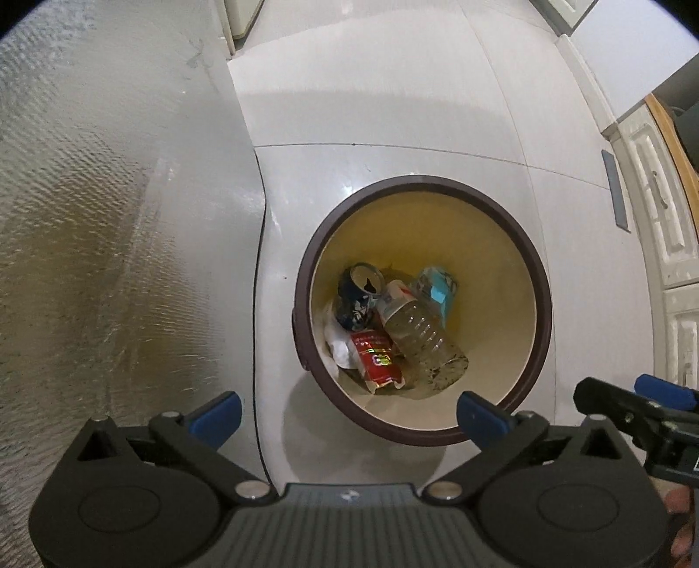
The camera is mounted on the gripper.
Input: What's the camera's distance to the surface at 230,488, in centimeters?
Output: 5.9cm
Input: What is the distance between the camera and the surface at 368,321, in centimeters?
Output: 45.0cm
Input: In three-dimensional space, how far apart are the surface at 571,171 and the surface at 359,408, in centimeters?
Output: 78.0cm
Input: The surface at 448,184 closer than the surface at 399,117? (Y/N)
Output: Y
